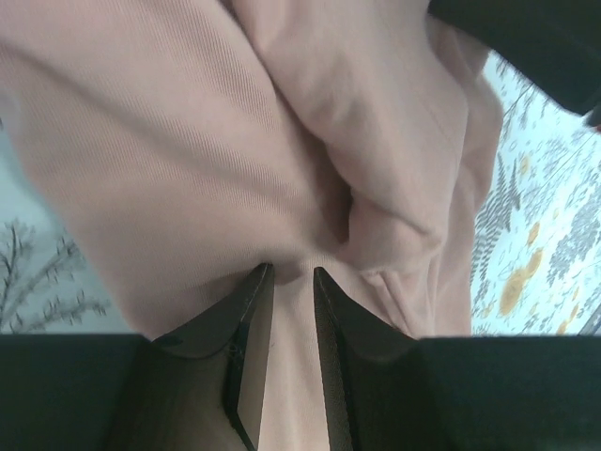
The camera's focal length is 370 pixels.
nearer the camera, the surface at (69, 103) or the surface at (577, 298): The surface at (69, 103)
the surface at (578, 258) camera range: 434mm
the surface at (365, 62) z distance from camera: 119mm
the surface at (69, 103) ↔ the surface at (577, 298) distance: 592mm
distance camera to the surface at (41, 139): 93mm
the surface at (531, 209) depth (from camera): 306mm
the surface at (531, 209) to the surface at (578, 258) dist: 197mm
the surface at (361, 167) camera distance: 130mm
